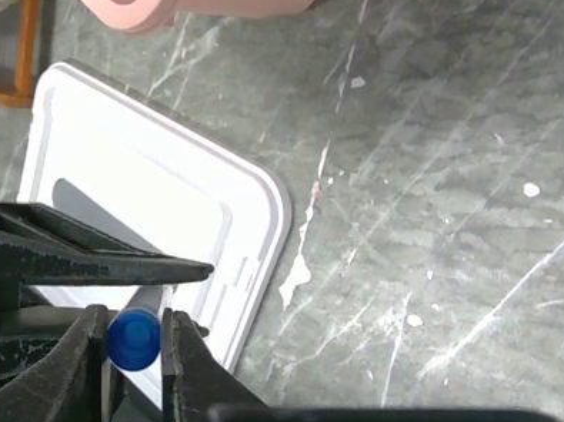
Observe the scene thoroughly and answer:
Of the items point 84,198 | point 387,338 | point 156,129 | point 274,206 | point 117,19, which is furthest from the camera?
point 84,198

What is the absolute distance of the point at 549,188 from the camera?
32.8cm

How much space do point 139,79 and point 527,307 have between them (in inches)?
12.53

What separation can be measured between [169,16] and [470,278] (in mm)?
208

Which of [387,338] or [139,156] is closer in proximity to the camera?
[387,338]

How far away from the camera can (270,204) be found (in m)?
0.409

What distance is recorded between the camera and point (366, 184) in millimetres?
382

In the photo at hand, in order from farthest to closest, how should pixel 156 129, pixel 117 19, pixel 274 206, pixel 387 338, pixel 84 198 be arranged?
pixel 84 198 → pixel 156 129 → pixel 274 206 → pixel 387 338 → pixel 117 19

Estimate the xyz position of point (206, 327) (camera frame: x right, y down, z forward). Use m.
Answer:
(-0.055, 0.084, 0.443)

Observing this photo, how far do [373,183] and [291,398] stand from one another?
0.514 feet

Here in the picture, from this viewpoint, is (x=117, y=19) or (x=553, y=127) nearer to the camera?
(x=117, y=19)

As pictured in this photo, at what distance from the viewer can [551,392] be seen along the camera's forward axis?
1.094 feet

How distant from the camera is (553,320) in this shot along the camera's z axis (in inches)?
13.02

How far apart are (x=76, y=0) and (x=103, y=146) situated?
134 millimetres

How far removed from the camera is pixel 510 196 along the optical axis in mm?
338

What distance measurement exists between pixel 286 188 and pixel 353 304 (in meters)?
0.086

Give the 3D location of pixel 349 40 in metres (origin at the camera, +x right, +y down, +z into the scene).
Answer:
(0.037, -0.100, 0.382)

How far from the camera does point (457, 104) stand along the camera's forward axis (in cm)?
34.9

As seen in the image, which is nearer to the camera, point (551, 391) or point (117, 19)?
point (117, 19)

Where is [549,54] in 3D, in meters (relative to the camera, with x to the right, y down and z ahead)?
(0.123, -0.073, 0.324)

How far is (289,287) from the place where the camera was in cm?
42.0

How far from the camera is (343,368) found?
0.400 m

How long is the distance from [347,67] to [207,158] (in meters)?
0.115
